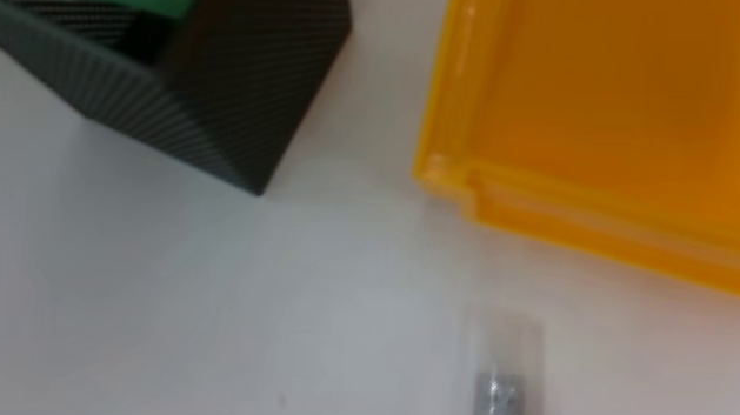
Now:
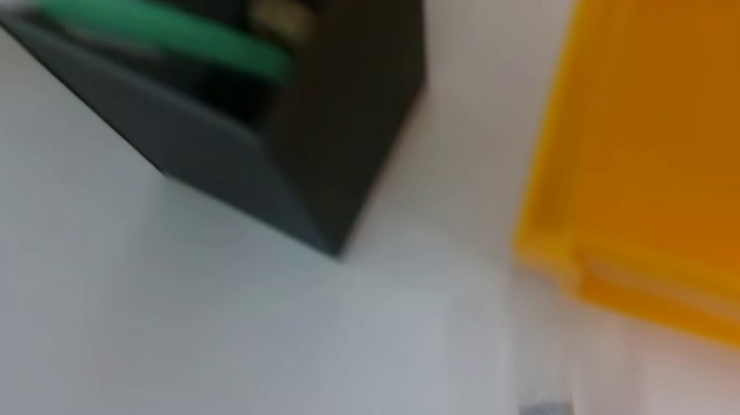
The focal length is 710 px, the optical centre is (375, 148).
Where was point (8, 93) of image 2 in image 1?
out of view
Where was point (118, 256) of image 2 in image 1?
[4, 177]
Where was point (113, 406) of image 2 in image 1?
[7, 328]
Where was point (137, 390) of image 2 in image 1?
[31, 312]
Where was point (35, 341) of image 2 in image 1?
out of view
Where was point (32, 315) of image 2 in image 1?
out of view
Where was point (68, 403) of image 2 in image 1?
out of view
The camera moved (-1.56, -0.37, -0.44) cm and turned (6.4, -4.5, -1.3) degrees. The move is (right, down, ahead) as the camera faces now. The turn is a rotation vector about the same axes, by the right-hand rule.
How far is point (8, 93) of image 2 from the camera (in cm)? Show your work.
In image 1: out of view, so can't triangulate
Estimated depth ~ 28.9 cm
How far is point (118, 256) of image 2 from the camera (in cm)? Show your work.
In image 1: (4, 177)
Lens distortion: small
Without the rotation = (4, 177) rotated by (-6.4, 4.5, 1.3) degrees = (68, 247)
Parallax in x = 68 - 118 = -50 px
Pixels from centre = 68 - 375 = -307 px
Depth = (focal length * move right - pixels from centre * move ahead) / parallax = (710 * (-1.56) - (-307) * (-0.44)) / (-50) = (-1107.6 - 135.08) / (-50) = -1242.68 / (-50) = 24.9 cm
